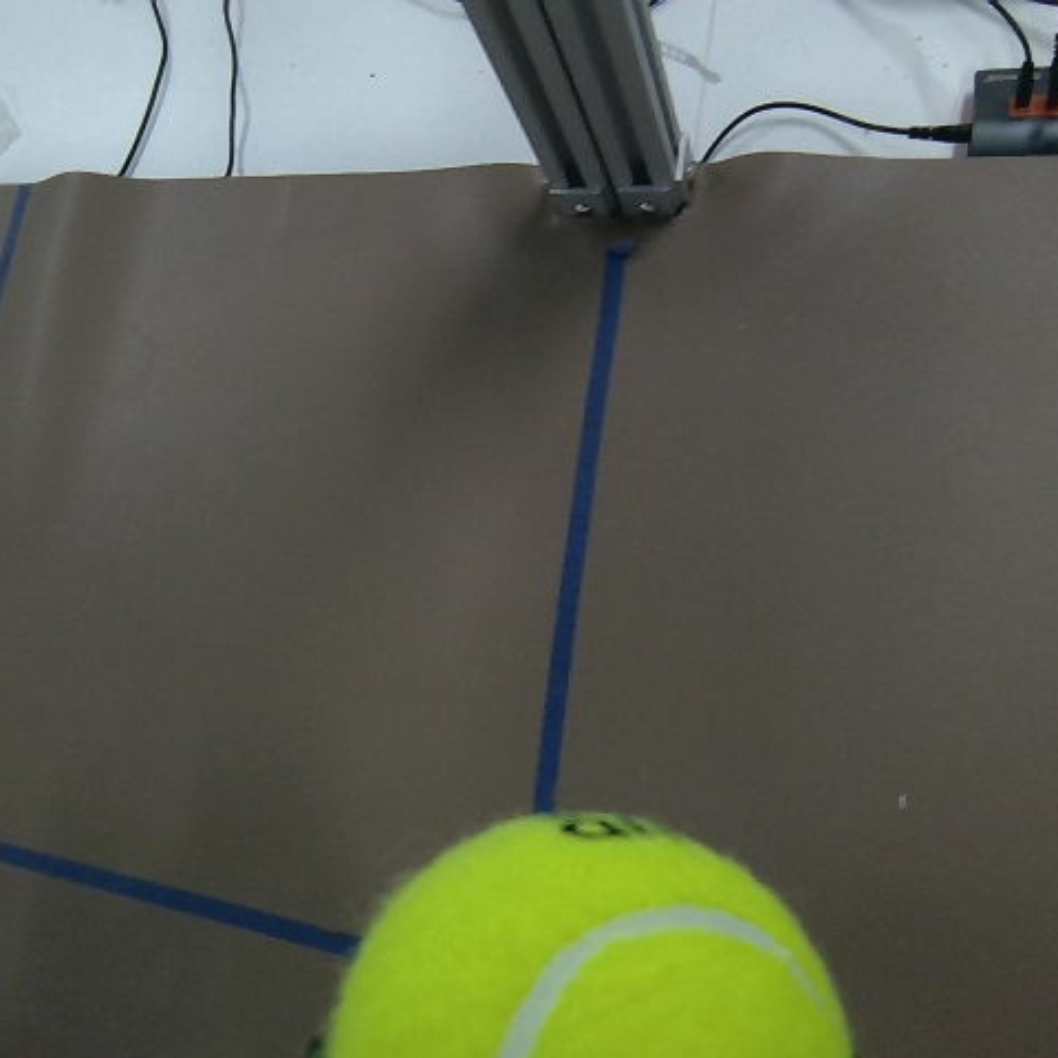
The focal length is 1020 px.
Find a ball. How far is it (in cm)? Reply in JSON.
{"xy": [571, 935], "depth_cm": 13.9}
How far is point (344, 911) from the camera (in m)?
0.475
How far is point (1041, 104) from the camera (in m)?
0.537
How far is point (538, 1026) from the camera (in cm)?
12.9
